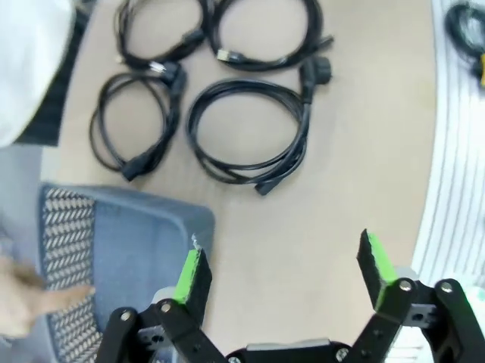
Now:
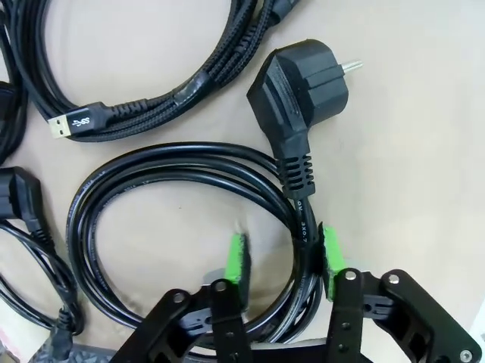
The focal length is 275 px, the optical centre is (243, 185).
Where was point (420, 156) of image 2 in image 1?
[366, 119]
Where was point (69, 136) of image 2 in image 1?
[223, 61]
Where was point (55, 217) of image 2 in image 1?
[186, 96]
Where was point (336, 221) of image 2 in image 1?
[320, 135]
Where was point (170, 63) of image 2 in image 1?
[273, 53]
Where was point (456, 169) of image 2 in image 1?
[387, 133]
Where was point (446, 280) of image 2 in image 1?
[382, 206]
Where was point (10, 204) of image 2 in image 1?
[172, 75]
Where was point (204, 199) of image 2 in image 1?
[267, 106]
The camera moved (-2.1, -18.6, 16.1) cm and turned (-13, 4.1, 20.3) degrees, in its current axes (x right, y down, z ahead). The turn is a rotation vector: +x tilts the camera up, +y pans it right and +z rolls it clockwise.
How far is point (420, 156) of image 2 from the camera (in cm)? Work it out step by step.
Same point in image 1: (366, 119)
Lens distortion: too large to triangulate
Depth by eye ≈ 14.2 cm
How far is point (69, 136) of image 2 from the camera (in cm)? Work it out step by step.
Same point in image 1: (223, 61)
Lens distortion: too large to triangulate
Depth by eye ≈ 12.8 cm
